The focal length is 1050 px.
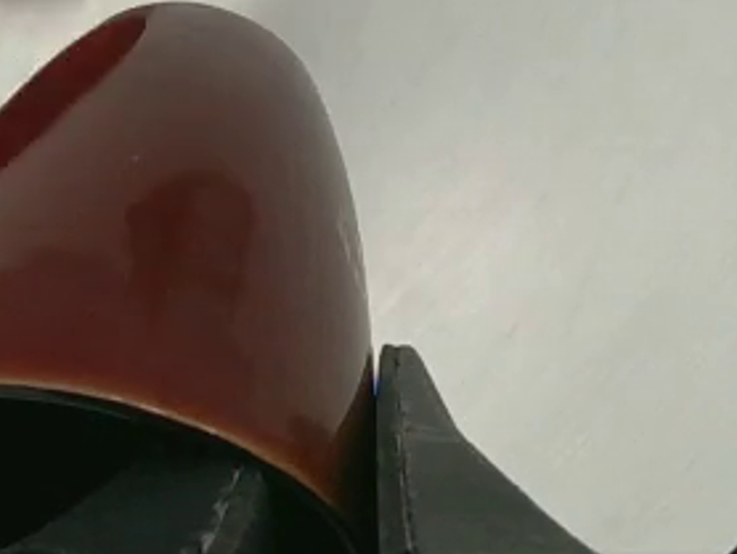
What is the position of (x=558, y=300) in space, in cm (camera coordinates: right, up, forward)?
(6.3, -0.8, 34.5)

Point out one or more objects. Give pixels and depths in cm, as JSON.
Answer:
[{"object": "dark red mug", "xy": [155, 245], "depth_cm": 11.8}]

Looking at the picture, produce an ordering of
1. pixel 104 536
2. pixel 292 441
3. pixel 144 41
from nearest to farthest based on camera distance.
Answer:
1. pixel 104 536
2. pixel 292 441
3. pixel 144 41

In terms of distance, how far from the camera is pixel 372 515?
117 millimetres

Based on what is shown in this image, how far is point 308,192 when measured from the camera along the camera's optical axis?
0.488ft

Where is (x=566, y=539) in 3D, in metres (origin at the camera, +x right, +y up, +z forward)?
(0.015, -0.020, 0.082)

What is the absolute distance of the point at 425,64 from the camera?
319mm

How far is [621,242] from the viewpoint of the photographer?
0.344 meters

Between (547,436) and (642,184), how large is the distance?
3.57 inches

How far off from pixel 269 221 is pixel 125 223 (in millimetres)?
20

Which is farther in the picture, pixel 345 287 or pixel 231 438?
pixel 345 287

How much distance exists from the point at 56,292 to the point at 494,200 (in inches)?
9.39

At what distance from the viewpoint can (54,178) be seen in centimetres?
12.6

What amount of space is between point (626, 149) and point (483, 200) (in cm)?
5.0

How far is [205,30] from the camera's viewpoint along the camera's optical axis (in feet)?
0.562

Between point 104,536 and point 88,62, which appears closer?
point 104,536

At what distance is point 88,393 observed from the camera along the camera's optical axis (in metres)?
0.098

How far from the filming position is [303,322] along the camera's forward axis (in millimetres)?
123
